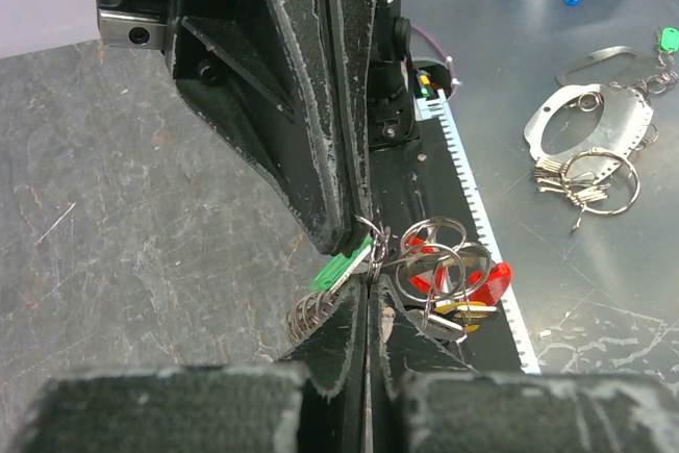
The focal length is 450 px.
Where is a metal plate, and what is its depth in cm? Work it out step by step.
Pixel: (626, 116)
Endpoints: (525, 128), (651, 116)
Size in the image = sqrt((651 - 525)**2 + (128 - 116)**2) = 127 px
Actual size ~ 14.5 cm
Distance = focal length * actual size / size in the image = 450 * 14.5 / 127 = 51.4 cm
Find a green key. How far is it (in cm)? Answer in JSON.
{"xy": [670, 41], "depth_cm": 60.4}
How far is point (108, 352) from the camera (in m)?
0.472
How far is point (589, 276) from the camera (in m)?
0.456
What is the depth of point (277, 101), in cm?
12.1
